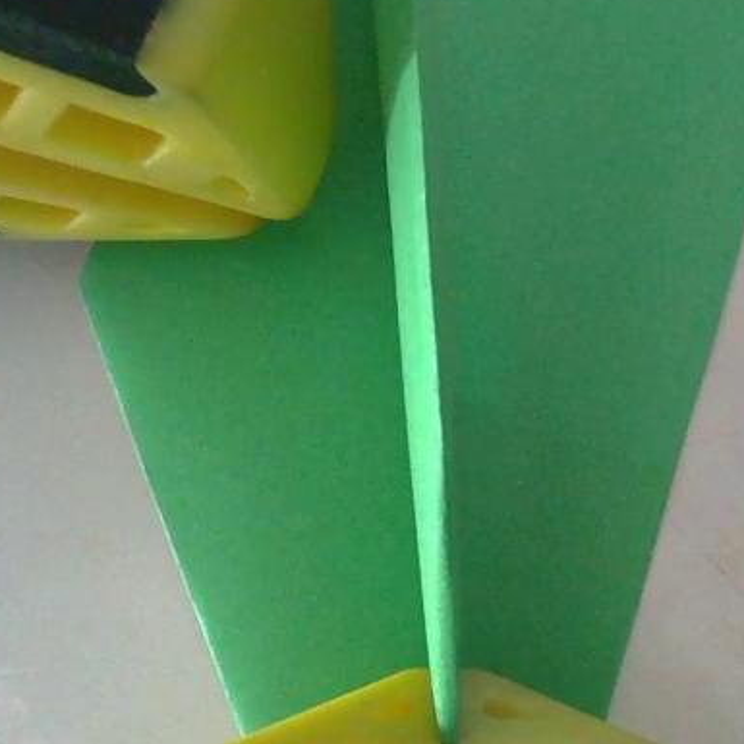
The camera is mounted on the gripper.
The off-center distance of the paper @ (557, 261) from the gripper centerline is 0.6 in to the right.
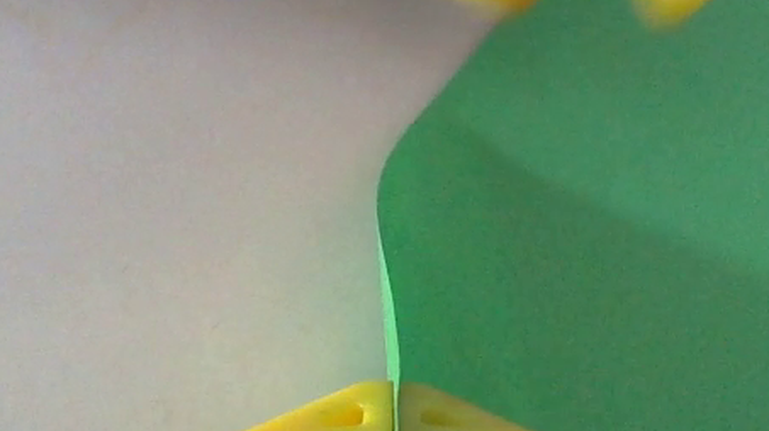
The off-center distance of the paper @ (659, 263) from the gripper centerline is 2.0 in to the right.
